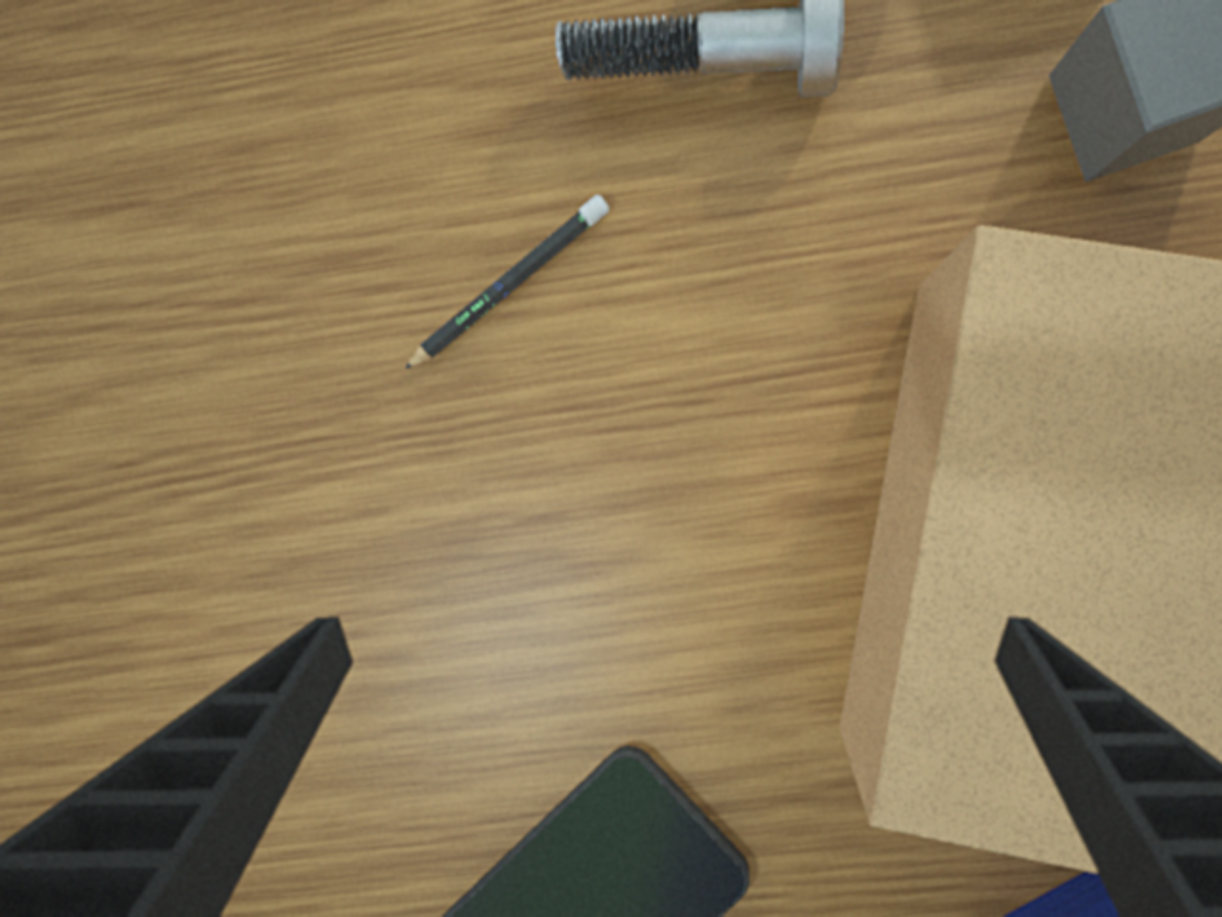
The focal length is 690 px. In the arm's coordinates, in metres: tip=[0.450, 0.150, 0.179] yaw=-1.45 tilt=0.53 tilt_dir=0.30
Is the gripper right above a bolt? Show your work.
Bolt: at (711, 44)
Spot straight below the gripper: (723, 527)
Offset right in the picture ≈ -0.004 m
Offset up in the picture ≈ 0.176 m
Picture right, in the arm's axes = (cos(yaw), sin(yaw)) = (cos(-1.45), sin(-1.45)) = (0.121, -0.993)
Picture up, in the arm's axes = (-sin(yaw), cos(yaw)) = (0.993, 0.121)
Move = offset right * picture right + offset up * picture up = -0.004 * (0.121, -0.993) + 0.176 * (0.993, 0.121) = (0.174, 0.025) m
New position = tip + move = (0.450, 0.150) + (0.174, 0.025) = (0.624, 0.175) m
Distance to move = sqrt(0.174^2 + 0.025^2) = 0.176 m
Lined up (within 0.02 m)? 0.176 >= 0.02, so no
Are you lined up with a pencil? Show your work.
Pencil: at (510, 279)
Spot straight below the gripper: (723, 527)
Offset right in the picture ≈ -0.084 m
Offset up in the picture ≈ 0.098 m
Picture right, in the arm's axes = (cos(yaw), sin(yaw)) = (cos(-1.45), sin(-1.45)) = (0.121, -0.993)
Picture up, in the arm's axes = (-sin(yaw), cos(yaw)) = (0.993, 0.121)
Move = offset right * picture right + offset up * picture up = -0.084 * (0.121, -0.993) + 0.098 * (0.993, 0.121) = (0.087, 0.095) m
New position = tip + move = (0.450, 0.150) + (0.087, 0.095) = (0.537, 0.245) m
Distance to move = sqrt(0.087^2 + 0.095^2) = 0.129 m
Lined up (within 0.02 m)? 0.129 >= 0.02, so no
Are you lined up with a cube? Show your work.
Cube: at (1159, 79)
Spot straight below the gripper: (723, 527)
Offset right in the picture ≈ 0.141 m
Offset up in the picture ≈ 0.149 m
Picture right, in the arm's axes = (cos(yaw), sin(yaw)) = (cos(-1.45), sin(-1.45)) = (0.121, -0.993)
Picture up, in the arm's axes = (-sin(yaw), cos(yaw)) = (0.993, 0.121)
Move = offset right * picture right + offset up * picture up = 0.141 * (0.121, -0.993) + 0.149 * (0.993, 0.121) = (0.165, -0.122) m
New position = tip + move = (0.450, 0.150) + (0.165, -0.122) = (0.615, 0.028) m
Distance to move = sqrt(0.165^2 + (-0.122)^2) = 0.205 m
Lined up (within 0.02 m)? 0.205 >= 0.02, so no
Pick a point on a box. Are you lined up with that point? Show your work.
Box: at (1201, 549)
Spot straight below the gripper: (723, 527)
Offset right in the picture ≈ 0.136 m
Offset up in the picture ≈ 0.003 m
Picture right, in the arm's axes = (cos(yaw), sin(yaw)) = (cos(-1.45), sin(-1.45)) = (0.121, -0.993)
Picture up, in the arm's axes = (-sin(yaw), cos(yaw)) = (0.993, 0.121)
Move = offset right * picture right + offset up * picture up = 0.136 * (0.121, -0.993) + 0.003 * (0.993, 0.121) = (0.019, -0.135) m
New position = tip + move = (0.450, 0.150) + (0.019, -0.135) = (0.469, 0.015) m
Distance to move = sqrt(0.019^2 + (-0.135)^2) = 0.136 m
Lined up (within 0.02 m)? 0.136 >= 0.02, so no
